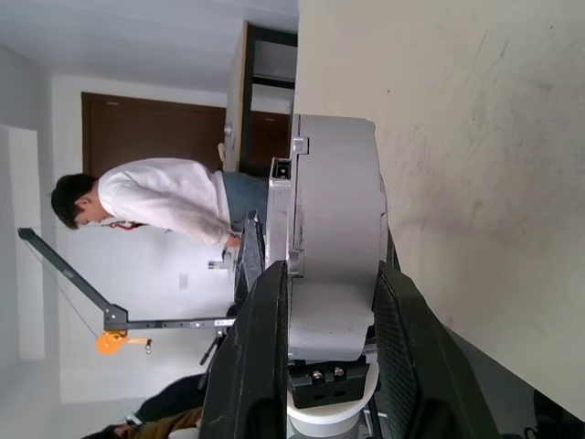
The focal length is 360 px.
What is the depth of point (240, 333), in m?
0.070
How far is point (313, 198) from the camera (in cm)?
9.2
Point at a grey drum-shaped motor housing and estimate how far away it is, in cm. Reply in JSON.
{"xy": [327, 221], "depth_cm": 9.0}
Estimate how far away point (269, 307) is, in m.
0.074
